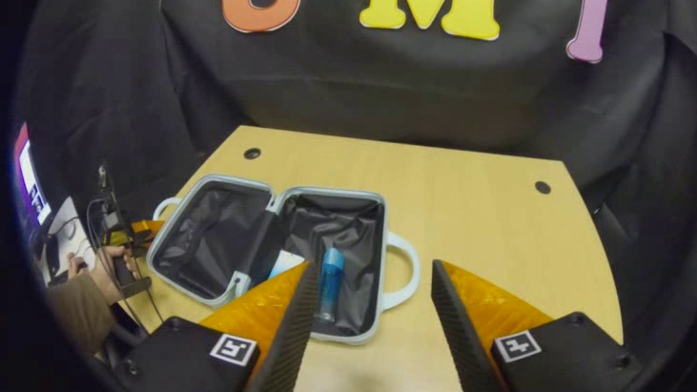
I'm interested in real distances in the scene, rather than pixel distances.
distance between point (316,104) and point (548,108)	27.7 in
the pale blue suitcase at (206,243) z-depth	21.4 in
wooden table position in the image	(488,224)
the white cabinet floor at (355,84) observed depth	not in frame
